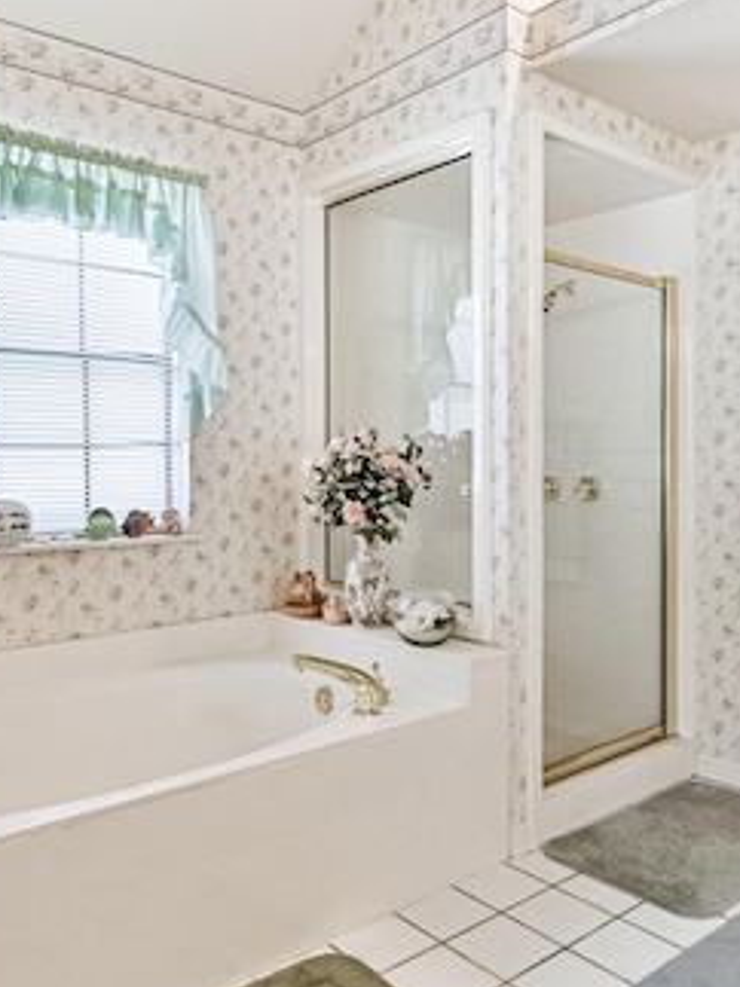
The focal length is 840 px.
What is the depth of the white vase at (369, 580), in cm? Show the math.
Endpoints: (363, 534), (363, 626)
Physical span ≈ 31.3 cm
Span in pixels = 626 − 534 = 92 px
Distance = focal length × physical span / span in pixels = 840 × 31.3 / 92 = 285.8 cm
